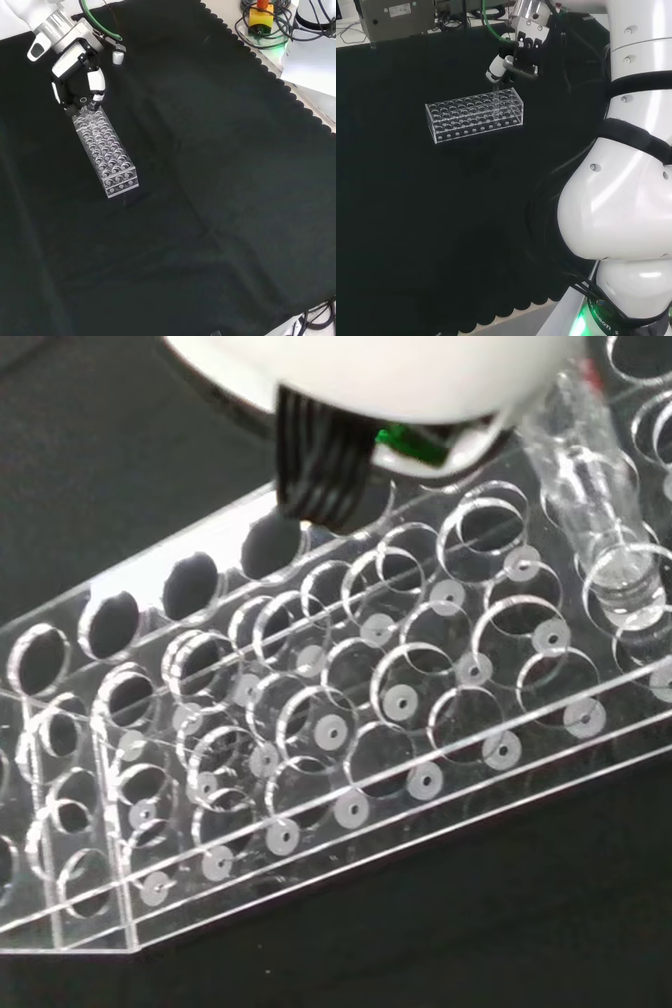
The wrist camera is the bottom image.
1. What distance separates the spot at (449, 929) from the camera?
I'd estimate 9.0 inches.
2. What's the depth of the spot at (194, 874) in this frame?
Looks like 10.5 inches.
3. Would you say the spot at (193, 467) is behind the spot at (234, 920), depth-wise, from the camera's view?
Yes
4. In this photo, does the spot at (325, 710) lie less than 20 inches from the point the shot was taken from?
Yes
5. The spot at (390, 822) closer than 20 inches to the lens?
Yes
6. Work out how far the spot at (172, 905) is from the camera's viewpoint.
10.5 inches, roughly.
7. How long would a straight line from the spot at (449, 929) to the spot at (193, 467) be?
It comes to 7.4 inches.
